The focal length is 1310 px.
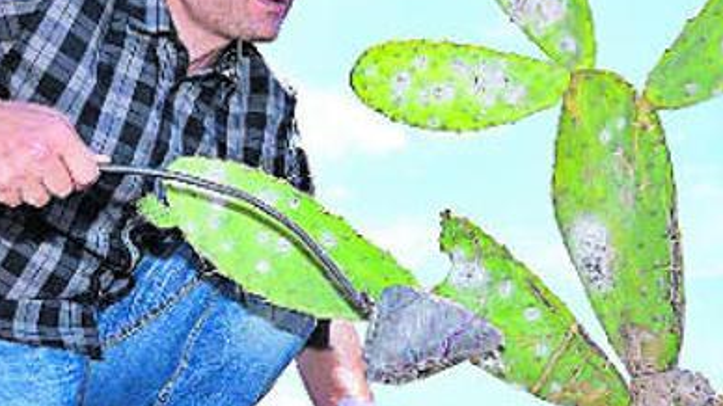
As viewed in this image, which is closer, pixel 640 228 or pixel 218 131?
pixel 640 228

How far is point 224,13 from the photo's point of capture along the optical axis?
2120 mm

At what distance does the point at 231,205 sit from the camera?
1.80 m

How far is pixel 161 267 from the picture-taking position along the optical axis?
224 cm

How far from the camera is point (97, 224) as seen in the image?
6.88ft

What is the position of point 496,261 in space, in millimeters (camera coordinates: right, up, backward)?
(170, -74, -1657)

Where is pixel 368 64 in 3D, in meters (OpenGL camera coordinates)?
(0.01, 0.20, -1.89)

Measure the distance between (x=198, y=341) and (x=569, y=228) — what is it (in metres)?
0.80

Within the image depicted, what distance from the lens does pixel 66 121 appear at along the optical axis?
165cm

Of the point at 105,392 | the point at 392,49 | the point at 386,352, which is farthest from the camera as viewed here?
the point at 105,392

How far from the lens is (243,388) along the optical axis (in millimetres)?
2307

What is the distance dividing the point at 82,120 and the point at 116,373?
1.48 ft

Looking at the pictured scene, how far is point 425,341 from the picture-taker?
157 centimetres

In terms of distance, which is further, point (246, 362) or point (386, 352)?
point (246, 362)

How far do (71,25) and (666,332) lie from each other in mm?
1006

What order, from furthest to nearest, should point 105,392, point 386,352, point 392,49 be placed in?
point 105,392, point 392,49, point 386,352

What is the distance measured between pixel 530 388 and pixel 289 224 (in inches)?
14.6

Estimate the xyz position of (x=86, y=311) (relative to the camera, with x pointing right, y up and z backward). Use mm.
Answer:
(-445, -176, -2101)

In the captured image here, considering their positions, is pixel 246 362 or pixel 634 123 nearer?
pixel 634 123

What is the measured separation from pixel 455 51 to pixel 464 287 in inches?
14.5

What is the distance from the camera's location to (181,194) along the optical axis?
180 centimetres

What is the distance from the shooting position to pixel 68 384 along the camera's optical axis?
6.75 ft

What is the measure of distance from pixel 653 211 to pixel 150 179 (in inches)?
31.9
